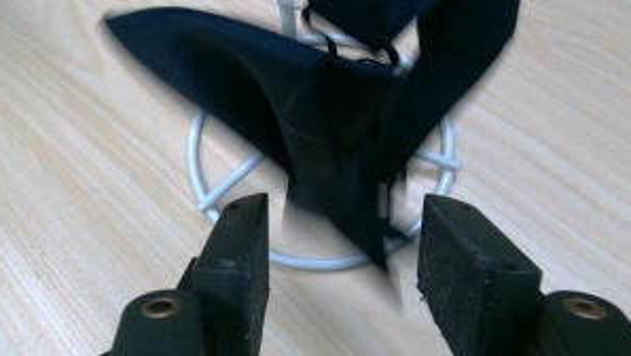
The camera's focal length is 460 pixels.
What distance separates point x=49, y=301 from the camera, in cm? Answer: Around 21 cm
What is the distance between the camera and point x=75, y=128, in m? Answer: Around 0.25 m
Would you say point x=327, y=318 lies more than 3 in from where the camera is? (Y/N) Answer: Y
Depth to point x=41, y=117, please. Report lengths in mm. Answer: Around 257 mm
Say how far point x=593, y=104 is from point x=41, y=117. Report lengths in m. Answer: Around 0.30 m
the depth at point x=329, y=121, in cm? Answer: Around 9 cm
